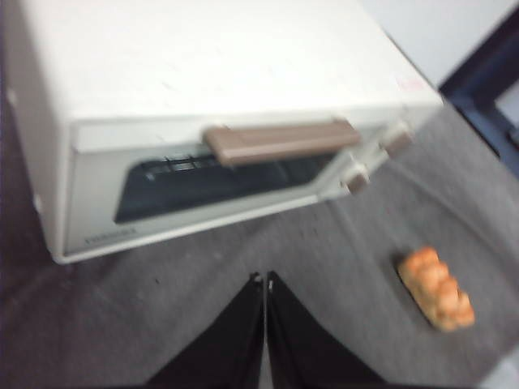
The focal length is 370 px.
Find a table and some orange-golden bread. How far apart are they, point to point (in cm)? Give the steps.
Table: at (203, 267), depth ~ 38.7 cm
Orange-golden bread: at (436, 288), depth ~ 46.4 cm
Difference in the image plane ~ 28.3 cm
Depth difference = 46.4 - 38.7 = 7.7 cm
Total distance = sqrt(difference in the image plane**2 + depth difference**2) = sqrt(28.3**2 + 7.7**2) = 29.3 cm
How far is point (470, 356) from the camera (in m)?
0.481
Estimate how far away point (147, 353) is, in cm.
32.0
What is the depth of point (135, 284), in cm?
34.8
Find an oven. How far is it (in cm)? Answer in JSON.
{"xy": [203, 97], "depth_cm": 22.8}
